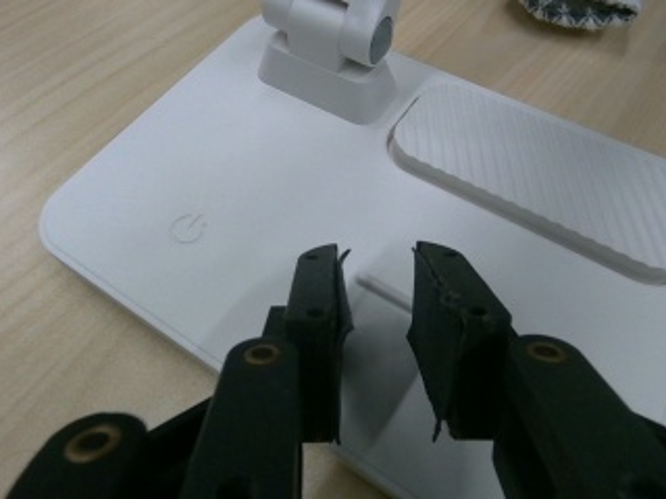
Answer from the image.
The point at (x=400, y=352) lies at roughly 0.108 metres from the camera.
In camera coordinates, the point at (x=644, y=369) has a depth of 0.104 metres.
Seen from the camera, of the point at (x=221, y=302) and the point at (x=252, y=136) the further one is the point at (x=252, y=136).
Seen from the camera, of the point at (x=398, y=360) and the point at (x=136, y=142) the further one is the point at (x=136, y=142).
